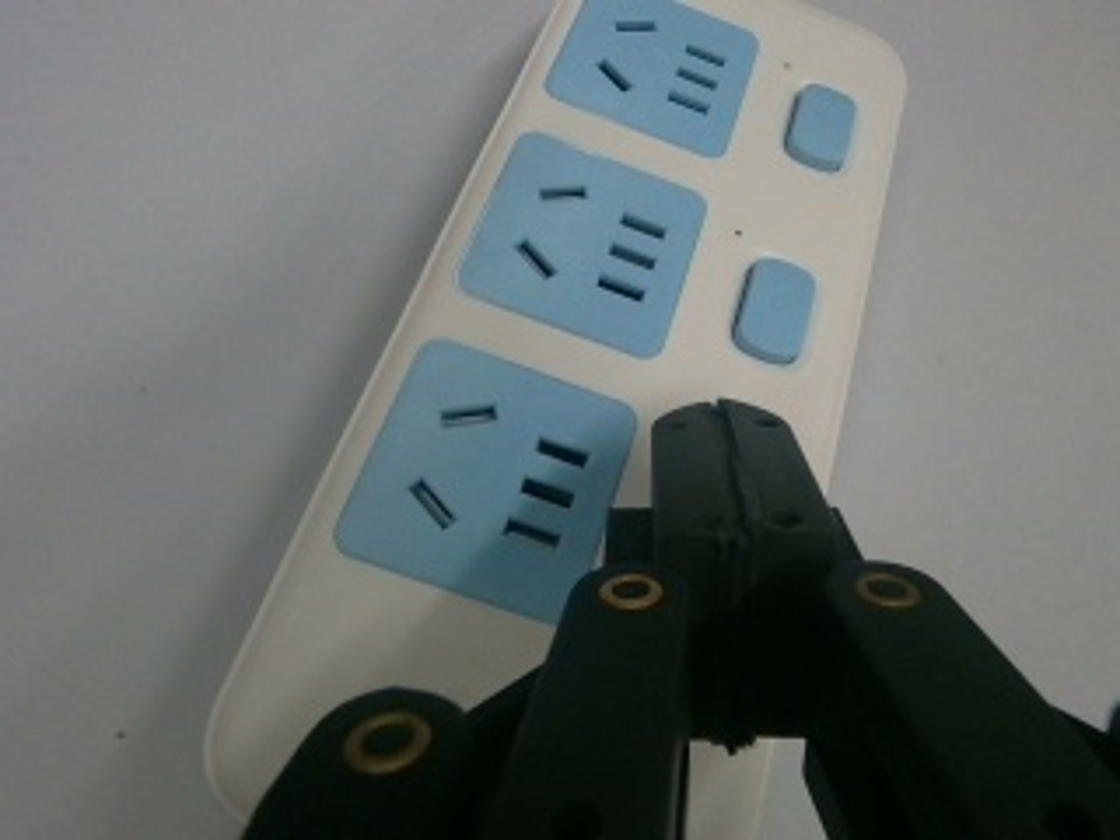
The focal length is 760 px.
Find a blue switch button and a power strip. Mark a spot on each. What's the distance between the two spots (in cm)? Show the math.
Blue switch button: pixel (775, 306), depth ≈ 12.6 cm
Power strip: pixel (645, 274), depth ≈ 12.5 cm
Offset in the image plane ≈ 2.2 cm
Depth offset = 12.6 - 12.5 = 0.1 cm
Total distance = sqrt(offset in the image plane^2 + depth offset^2) = sqrt(2.2^2 + 0.1^2) = 2.2 cm
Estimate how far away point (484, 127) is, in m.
0.164
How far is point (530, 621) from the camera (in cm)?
10.3
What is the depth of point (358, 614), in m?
0.099
